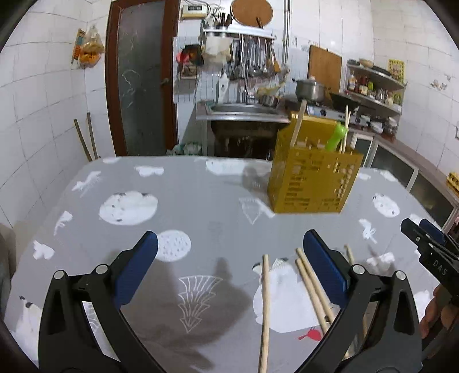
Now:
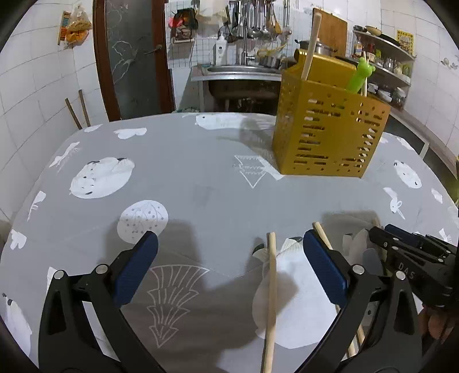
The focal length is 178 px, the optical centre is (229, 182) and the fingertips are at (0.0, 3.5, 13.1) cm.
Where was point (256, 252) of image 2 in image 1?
[255, 268]
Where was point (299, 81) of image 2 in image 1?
[288, 146]
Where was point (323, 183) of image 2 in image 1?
[306, 219]
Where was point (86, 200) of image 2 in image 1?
[117, 226]
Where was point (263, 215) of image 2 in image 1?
[259, 243]
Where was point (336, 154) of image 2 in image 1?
[316, 197]
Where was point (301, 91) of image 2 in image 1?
[289, 154]
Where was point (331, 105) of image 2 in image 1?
[312, 162]
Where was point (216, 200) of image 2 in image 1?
[225, 232]
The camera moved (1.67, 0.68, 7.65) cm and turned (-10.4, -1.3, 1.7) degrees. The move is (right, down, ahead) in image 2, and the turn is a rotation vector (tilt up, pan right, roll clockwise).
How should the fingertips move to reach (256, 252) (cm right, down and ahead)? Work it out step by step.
Match in image 1: (255, 268)
Lens distortion: too large to triangulate
Estimated depth ≈ 15.3 cm
Right of the camera ≈ 2.5 cm
Down from the camera ≈ 6.4 cm
Offset = (right, down, depth) - fingertips = (2.5, 6.4, 15.3) - (0.0, 3.5, 13.1) = (2.5, 2.9, 2.2) cm
If I closed now, would that point be between the fingertips? no
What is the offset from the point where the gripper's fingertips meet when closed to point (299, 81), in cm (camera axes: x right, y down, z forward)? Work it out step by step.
Match in image 1: (288, 146)
Lens distortion: too large to triangulate
Estimated depth ≈ 15.2 cm
Right of the camera ≈ 7.2 cm
Down from the camera ≈ -10.4 cm
Offset = (right, down, depth) - fingertips = (7.2, -10.4, 15.2) - (0.0, 3.5, 13.1) = (7.2, -13.9, 2.1) cm
If I closed now, would that point be between the fingertips? no
